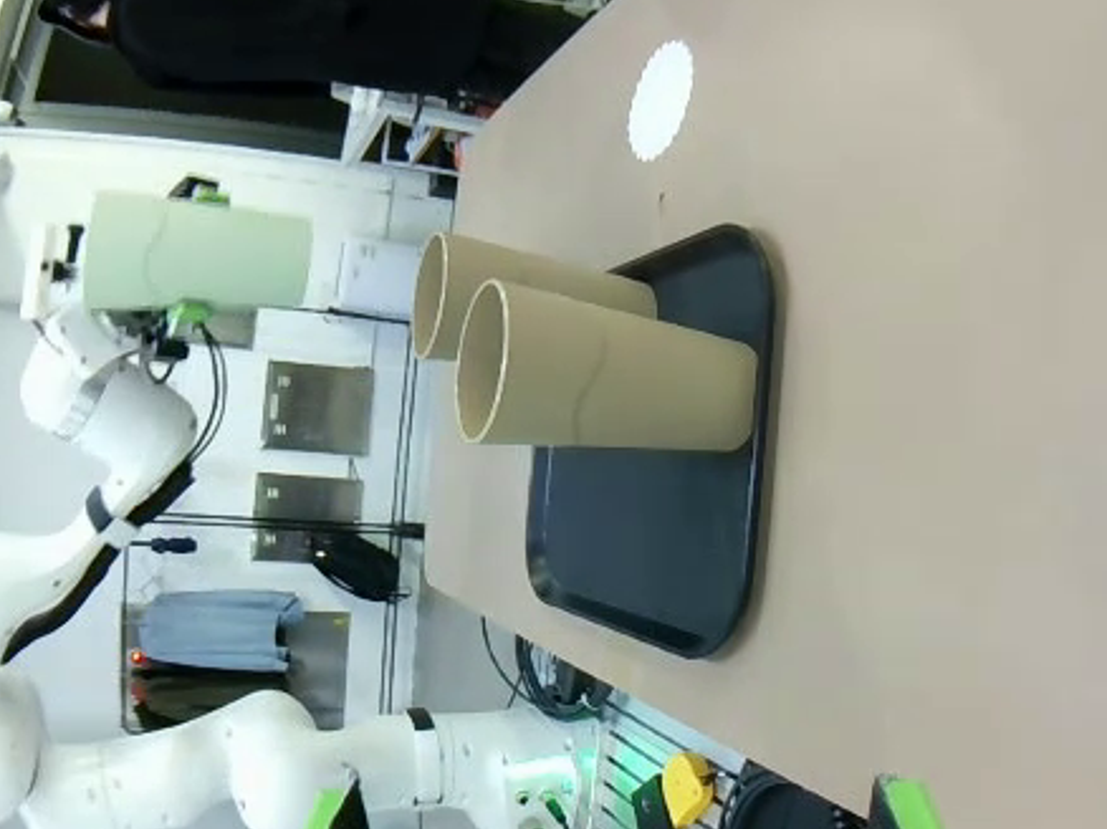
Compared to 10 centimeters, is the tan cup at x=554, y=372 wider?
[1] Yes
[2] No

2

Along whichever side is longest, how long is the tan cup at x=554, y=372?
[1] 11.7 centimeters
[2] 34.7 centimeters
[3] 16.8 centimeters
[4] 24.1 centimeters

3

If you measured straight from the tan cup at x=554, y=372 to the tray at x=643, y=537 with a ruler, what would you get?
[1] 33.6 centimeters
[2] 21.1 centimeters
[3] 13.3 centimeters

2

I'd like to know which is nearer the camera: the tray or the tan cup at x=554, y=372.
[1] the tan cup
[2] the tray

1

